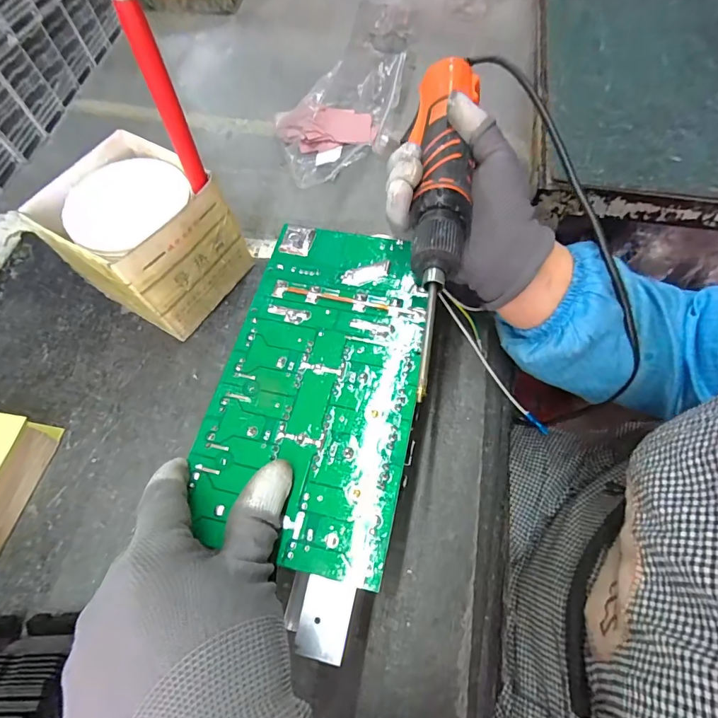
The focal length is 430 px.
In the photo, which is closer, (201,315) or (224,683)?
(224,683)

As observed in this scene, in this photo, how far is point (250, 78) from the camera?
58.7 centimetres

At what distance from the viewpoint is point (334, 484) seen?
9.55 inches

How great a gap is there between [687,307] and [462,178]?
203mm

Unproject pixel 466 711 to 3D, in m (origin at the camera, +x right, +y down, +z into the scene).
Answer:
(0.065, 0.212, 0.262)

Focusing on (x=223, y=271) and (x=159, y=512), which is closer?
(x=159, y=512)

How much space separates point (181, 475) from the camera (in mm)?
240

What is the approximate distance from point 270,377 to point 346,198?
0.829 ft

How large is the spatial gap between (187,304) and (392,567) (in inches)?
10.54

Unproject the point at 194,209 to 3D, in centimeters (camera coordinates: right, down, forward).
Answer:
(-12.4, -11.4, 32.3)

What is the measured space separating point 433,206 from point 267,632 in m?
0.243

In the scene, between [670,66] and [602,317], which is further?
[670,66]

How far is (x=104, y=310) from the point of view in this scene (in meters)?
0.418

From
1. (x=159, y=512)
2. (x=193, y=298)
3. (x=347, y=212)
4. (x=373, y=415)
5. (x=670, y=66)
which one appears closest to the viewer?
(x=159, y=512)

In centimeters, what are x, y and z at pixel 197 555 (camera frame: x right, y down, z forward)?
(-7.1, 8.7, 19.2)

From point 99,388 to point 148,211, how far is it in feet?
0.528

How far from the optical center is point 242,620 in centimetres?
17.5

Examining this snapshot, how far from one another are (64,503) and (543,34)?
81.7cm

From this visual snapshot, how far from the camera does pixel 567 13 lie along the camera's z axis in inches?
25.39

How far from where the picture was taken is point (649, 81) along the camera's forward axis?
53.6 centimetres

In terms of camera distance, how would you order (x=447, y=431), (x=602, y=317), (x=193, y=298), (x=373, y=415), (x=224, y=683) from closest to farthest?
(x=224, y=683) → (x=373, y=415) → (x=602, y=317) → (x=447, y=431) → (x=193, y=298)

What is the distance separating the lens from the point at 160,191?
0.340 metres

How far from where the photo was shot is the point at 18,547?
32.7cm
